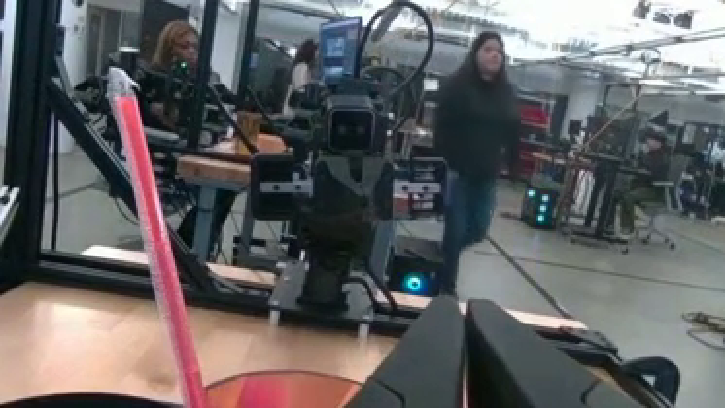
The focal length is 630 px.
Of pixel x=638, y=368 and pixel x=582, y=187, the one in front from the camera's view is pixel x=638, y=368.
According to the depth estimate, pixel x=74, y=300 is 0.76m from the camera.
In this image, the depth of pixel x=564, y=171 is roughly 5.32m.
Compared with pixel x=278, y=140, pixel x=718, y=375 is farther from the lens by 0.75m.
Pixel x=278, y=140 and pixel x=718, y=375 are 2.49m apart.
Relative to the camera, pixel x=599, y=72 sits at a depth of 5.24m.
